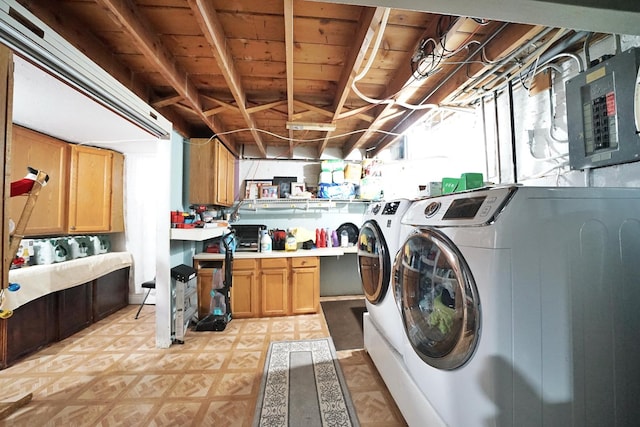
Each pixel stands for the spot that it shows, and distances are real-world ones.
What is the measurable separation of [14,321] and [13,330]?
7 cm

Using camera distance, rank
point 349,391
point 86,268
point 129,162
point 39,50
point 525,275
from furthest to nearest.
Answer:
point 129,162, point 86,268, point 349,391, point 39,50, point 525,275

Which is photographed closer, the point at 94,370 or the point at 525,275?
the point at 525,275

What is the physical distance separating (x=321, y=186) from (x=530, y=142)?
7.60 feet

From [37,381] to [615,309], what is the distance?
3.43 meters

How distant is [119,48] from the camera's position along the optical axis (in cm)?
165

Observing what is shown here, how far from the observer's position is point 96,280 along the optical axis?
112 inches

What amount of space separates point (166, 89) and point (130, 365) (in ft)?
7.93

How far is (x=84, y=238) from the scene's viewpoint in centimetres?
279

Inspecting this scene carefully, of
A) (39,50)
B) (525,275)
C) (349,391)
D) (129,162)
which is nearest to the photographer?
(525,275)

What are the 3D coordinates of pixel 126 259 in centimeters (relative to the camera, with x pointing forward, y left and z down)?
(319, 257, 61)

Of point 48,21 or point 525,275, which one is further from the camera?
point 48,21

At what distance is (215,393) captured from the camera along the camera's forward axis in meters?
1.65

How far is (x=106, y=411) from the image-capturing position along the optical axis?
1.51 meters

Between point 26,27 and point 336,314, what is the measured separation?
3228mm

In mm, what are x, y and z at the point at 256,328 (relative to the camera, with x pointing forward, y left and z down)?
(2641, 700, 1267)

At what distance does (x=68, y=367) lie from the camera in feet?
6.44

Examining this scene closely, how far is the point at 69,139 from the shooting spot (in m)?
2.64

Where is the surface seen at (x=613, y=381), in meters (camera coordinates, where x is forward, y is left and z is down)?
(0.87, -1.07, 0.61)

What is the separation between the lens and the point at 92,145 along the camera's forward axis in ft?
9.53

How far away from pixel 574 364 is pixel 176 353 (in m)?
2.66

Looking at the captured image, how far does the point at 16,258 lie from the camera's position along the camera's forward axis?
2145 millimetres

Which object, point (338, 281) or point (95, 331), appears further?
point (338, 281)
